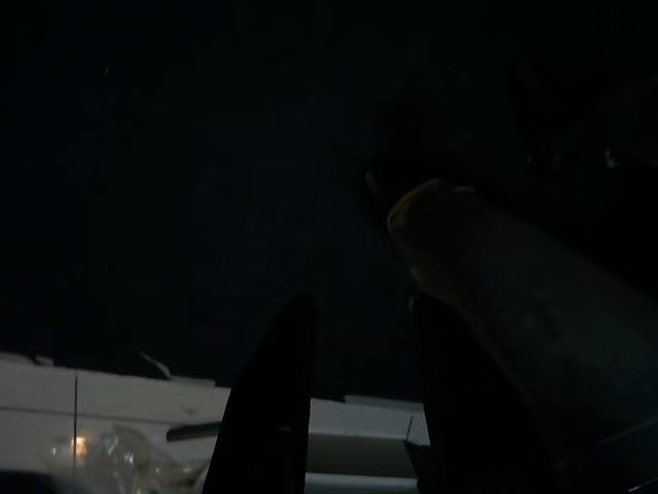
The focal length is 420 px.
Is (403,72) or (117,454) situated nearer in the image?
(403,72)

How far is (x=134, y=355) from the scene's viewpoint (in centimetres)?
67.1

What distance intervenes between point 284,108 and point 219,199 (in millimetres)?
156

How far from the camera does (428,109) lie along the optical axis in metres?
0.593

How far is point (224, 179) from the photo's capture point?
590 millimetres

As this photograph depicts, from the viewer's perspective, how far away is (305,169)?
585 millimetres

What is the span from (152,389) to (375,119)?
57.1 centimetres

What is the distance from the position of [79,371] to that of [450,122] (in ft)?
2.288

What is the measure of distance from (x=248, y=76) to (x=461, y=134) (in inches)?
12.21

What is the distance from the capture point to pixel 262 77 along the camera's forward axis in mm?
550

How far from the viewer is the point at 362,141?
0.593 metres

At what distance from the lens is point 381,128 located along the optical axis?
23.31 inches

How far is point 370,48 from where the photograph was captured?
56.4 centimetres

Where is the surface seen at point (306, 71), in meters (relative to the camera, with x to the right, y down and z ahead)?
(-0.033, -0.232, 0.556)

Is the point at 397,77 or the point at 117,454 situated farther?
the point at 117,454

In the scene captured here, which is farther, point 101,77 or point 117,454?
point 117,454

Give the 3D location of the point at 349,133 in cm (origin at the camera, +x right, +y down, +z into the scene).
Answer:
(2.4, -15.8, 58.8)

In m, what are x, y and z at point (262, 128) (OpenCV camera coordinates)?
(-0.094, -0.160, 0.568)

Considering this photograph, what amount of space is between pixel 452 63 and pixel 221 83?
318 millimetres

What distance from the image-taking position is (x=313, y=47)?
550mm

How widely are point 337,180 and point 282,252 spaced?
0.444 ft
